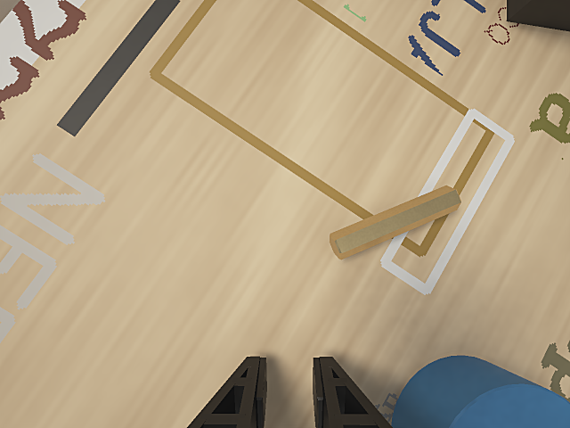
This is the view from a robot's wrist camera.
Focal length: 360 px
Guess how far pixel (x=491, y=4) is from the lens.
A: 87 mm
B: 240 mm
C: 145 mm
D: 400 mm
C
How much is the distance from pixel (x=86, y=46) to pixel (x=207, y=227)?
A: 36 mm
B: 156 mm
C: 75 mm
C
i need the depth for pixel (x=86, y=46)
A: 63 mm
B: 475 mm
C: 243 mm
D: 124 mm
D
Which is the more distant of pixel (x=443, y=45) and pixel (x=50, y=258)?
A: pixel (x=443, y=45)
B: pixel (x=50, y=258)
A
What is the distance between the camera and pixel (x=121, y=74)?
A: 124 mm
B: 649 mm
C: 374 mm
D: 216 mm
A
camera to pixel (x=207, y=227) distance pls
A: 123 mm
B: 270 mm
A
